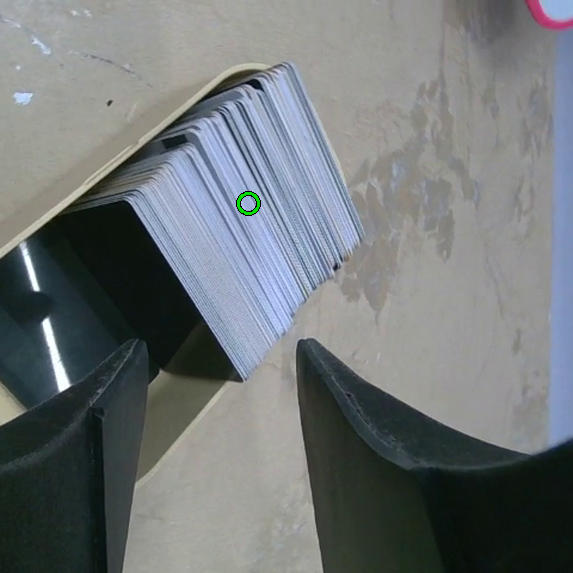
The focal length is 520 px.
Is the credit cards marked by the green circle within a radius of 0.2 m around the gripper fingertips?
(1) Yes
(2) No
1
